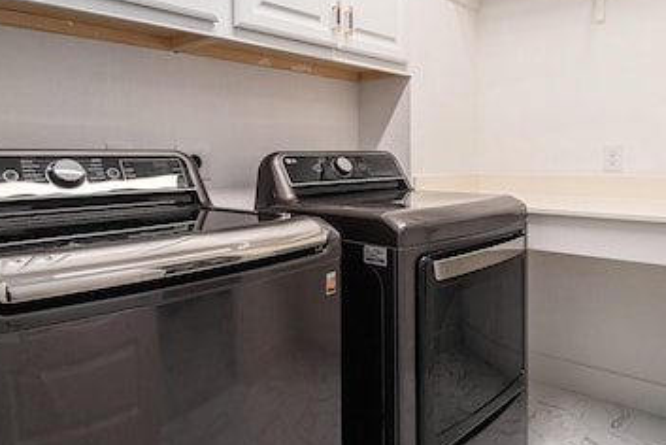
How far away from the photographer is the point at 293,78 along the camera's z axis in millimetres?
2057

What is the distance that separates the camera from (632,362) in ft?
7.28

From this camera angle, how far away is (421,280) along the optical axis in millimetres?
1312

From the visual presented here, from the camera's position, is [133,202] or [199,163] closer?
[133,202]

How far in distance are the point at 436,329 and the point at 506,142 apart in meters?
1.44

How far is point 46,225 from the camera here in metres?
1.17

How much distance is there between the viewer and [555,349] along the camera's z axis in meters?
2.47

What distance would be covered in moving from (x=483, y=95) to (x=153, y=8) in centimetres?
174

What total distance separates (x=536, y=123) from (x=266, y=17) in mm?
1453

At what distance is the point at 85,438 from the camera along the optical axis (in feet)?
2.78

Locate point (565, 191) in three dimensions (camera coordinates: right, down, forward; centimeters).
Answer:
(110, -15, 230)

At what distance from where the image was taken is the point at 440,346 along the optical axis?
139 cm

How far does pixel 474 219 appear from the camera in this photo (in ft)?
4.71

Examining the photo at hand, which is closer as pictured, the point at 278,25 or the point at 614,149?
the point at 278,25

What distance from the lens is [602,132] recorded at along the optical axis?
7.10 feet

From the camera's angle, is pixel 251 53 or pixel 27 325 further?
pixel 251 53

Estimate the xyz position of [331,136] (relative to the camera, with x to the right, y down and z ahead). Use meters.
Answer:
(0.00, -0.38, 2.24)

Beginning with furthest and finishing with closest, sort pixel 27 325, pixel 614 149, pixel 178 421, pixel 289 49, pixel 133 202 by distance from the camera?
pixel 614 149 → pixel 289 49 → pixel 133 202 → pixel 178 421 → pixel 27 325

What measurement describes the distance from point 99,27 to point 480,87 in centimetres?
179

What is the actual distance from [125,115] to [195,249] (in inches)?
34.7

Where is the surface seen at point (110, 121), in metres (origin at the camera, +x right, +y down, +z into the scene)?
(-0.65, -0.31, 1.59)

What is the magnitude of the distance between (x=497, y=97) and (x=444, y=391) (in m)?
1.63

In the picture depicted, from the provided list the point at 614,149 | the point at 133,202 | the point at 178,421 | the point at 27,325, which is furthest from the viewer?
the point at 614,149
